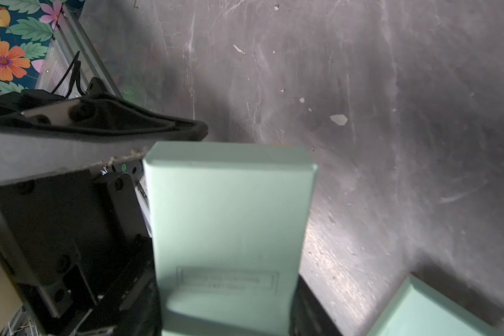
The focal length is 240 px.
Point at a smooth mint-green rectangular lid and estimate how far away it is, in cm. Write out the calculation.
Location: (229, 211)
Edge pixels: (153, 244), (301, 254)
Size in pixels = √((301 − 153)² + (254 − 244)²) = 148 px
Real size ≈ 5.2 cm
Depth = focal length × real size ÷ size in pixels = 240 × 5.2 ÷ 148 = 8.4 cm
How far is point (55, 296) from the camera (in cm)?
11.7
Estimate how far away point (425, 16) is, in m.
0.171
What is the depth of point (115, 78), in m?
0.397
